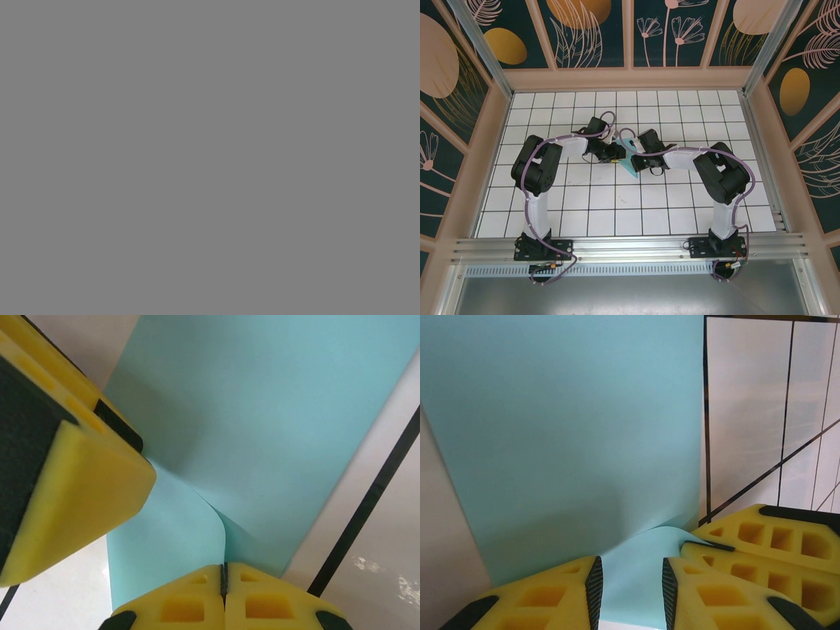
farther from camera (the surface at (289, 382) vs the surface at (14, 598)):
surface at (14, 598)
distance the surface at (287, 329) to the paper at pixel (277, 406) (meters):
0.027
lens-to-paper at pixel (277, 406) distance (meters):
0.095
d_depth(the surface at (143, 431), the surface at (317, 519)) (meters):
0.022
